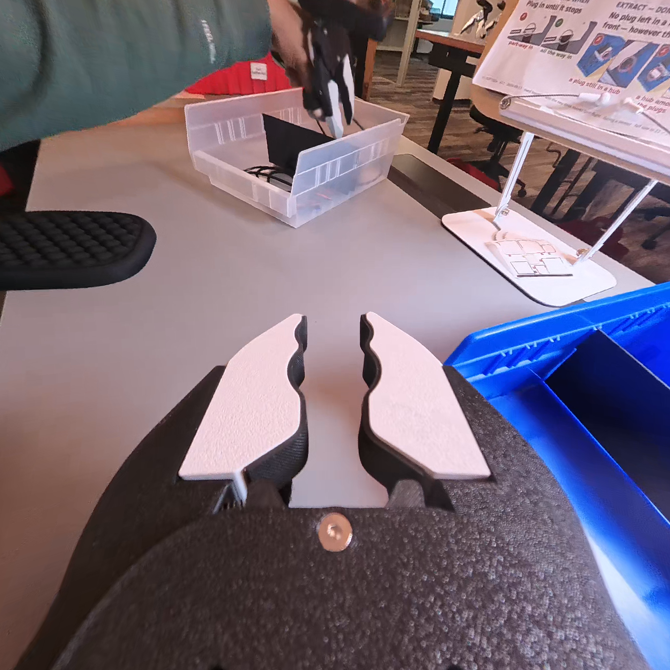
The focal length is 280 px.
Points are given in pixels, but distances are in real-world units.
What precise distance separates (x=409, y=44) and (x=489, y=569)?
6.586 m

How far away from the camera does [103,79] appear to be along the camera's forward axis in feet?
0.888

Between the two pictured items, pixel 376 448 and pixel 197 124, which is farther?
pixel 197 124

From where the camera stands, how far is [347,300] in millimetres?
324

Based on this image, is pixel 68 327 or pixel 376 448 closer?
pixel 376 448

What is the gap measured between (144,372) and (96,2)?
0.324 m

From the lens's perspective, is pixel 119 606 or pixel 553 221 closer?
pixel 119 606

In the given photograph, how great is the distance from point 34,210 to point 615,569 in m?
0.644

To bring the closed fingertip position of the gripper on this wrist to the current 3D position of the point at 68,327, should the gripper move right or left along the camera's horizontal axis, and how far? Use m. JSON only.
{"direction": "left", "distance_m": 0.247}

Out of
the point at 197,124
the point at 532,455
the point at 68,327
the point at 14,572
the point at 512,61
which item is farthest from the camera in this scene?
the point at 197,124

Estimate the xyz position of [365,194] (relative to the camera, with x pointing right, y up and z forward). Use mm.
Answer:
(54, 249, 499)

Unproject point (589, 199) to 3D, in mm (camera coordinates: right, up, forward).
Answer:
(1386, 739, 1532)

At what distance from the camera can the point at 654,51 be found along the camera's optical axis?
0.253 metres

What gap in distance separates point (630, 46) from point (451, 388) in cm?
41.3

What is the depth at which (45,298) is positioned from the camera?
280 mm

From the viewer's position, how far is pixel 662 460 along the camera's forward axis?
0.658 feet

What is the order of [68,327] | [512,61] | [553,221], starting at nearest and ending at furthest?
[68,327], [512,61], [553,221]

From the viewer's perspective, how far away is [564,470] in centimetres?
22.3

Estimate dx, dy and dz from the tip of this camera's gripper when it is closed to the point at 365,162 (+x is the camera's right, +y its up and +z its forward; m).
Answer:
(0.049, 0.269, 0.309)

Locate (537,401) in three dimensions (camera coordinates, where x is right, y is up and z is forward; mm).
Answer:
(188, -61, 261)

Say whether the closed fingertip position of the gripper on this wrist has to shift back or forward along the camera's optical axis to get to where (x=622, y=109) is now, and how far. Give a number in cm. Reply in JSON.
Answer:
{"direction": "forward", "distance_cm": 12.6}

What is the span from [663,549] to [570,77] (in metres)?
0.431

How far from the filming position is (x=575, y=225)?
1524 millimetres

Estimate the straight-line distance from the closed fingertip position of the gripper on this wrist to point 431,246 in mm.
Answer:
327

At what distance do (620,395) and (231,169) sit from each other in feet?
1.614

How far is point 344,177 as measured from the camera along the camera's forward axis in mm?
431

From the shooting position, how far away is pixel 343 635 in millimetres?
39
